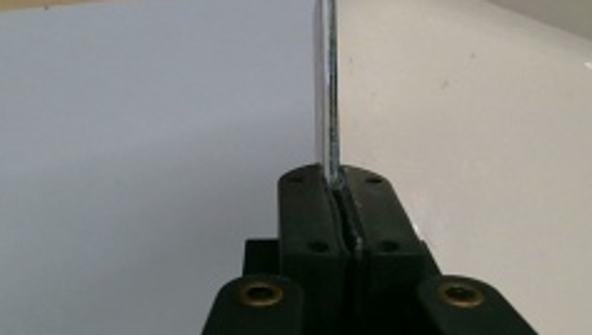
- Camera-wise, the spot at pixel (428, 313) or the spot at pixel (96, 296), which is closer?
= spot at pixel (428, 313)
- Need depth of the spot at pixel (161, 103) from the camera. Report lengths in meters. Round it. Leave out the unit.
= 0.30
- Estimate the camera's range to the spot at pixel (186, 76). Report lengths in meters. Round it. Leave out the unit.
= 0.32
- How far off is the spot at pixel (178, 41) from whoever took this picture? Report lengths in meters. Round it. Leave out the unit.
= 0.34
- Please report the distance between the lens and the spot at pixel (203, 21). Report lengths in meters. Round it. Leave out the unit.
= 0.35
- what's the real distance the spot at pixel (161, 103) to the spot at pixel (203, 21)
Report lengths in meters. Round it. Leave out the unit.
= 0.08
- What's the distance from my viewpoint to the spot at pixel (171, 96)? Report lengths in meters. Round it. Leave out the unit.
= 0.31
